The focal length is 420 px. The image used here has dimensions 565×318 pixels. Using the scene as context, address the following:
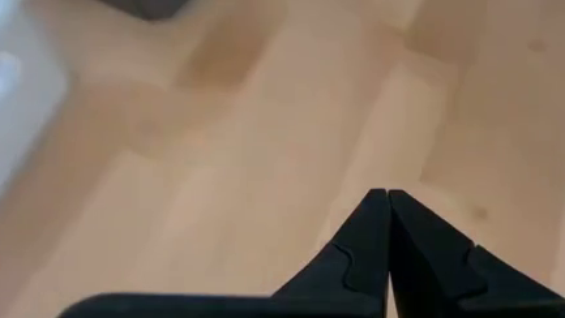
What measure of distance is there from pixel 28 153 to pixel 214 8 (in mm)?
166

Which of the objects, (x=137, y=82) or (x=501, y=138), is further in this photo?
(x=137, y=82)

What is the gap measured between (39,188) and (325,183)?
7.07 inches

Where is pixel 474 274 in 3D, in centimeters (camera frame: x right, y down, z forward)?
(2.9, 1.7, 6.1)

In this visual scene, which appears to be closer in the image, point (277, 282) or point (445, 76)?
point (277, 282)

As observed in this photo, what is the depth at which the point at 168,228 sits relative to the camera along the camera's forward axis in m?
0.269

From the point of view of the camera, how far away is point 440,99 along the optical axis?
295mm

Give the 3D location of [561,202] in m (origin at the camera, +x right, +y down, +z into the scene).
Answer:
(0.184, 0.029, 0.259)

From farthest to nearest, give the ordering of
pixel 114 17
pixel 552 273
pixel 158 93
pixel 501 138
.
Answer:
pixel 114 17
pixel 158 93
pixel 501 138
pixel 552 273

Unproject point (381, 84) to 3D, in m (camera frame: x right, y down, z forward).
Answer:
(0.073, -0.055, 0.302)

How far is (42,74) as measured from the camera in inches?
10.94

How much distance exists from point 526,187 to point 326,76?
0.158 metres

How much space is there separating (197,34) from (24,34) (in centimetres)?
11.4

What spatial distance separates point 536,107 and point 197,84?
0.814 ft

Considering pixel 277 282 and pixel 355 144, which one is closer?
pixel 277 282

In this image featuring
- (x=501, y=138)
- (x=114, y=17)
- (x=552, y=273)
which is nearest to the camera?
(x=552, y=273)

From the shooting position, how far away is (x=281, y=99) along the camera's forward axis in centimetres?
30.2

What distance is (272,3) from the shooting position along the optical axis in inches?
13.31

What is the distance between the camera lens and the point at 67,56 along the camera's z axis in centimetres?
32.6

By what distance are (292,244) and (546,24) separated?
271 mm

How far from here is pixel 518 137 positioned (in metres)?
0.279

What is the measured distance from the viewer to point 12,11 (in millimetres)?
239

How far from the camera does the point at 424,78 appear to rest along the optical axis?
302 millimetres
